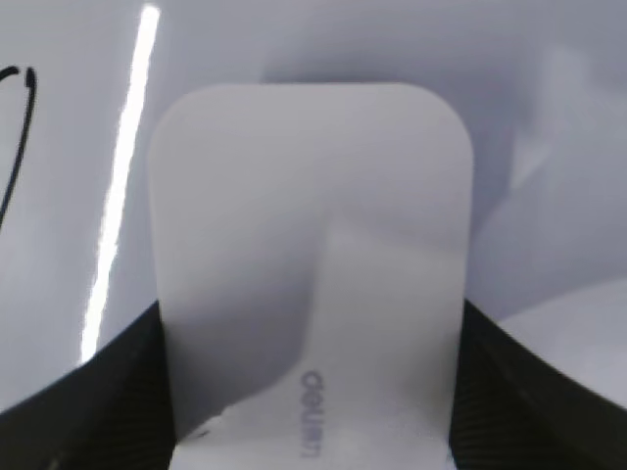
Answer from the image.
[INFO] more distant: the eraser at pixel (313, 215) or the thin black stroke at pixel (22, 140): The thin black stroke
[INFO] camera depth of pixel (407, 455): 10.6 cm
[INFO] estimated depth of pixel (54, 405): 7.2 cm
[INFO] 3D distance between the eraser at pixel (313, 215) and pixel (407, 455): 5.7 cm
